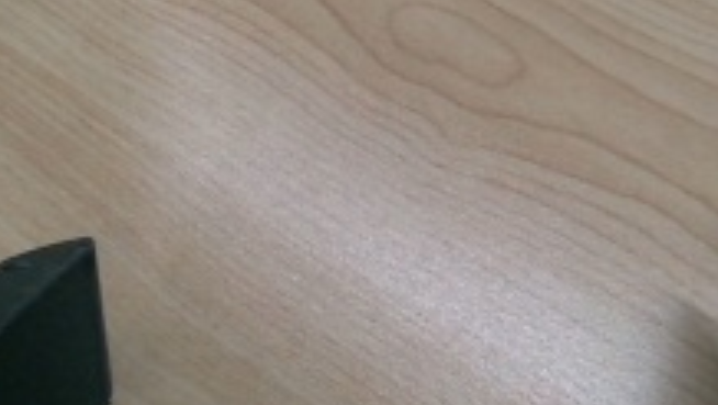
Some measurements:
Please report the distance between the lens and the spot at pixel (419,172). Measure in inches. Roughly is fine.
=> Around 4 in
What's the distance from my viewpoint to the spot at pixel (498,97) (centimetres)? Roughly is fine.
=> Around 12 cm
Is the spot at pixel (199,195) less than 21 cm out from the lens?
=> Yes
